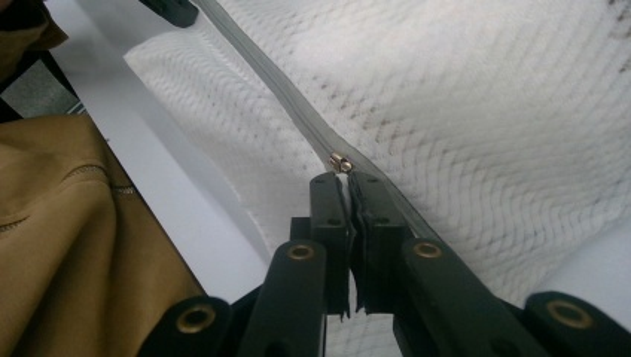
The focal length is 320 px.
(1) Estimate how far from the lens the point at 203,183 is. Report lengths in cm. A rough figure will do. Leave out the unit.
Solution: 24
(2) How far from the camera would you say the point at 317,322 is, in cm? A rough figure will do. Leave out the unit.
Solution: 5
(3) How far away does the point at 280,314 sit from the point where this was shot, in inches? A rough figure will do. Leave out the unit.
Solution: 2
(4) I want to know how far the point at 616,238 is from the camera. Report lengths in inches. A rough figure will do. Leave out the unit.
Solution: 7
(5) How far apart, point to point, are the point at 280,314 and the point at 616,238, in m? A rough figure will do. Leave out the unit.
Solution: 0.20
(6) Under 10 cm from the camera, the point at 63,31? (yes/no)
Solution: No
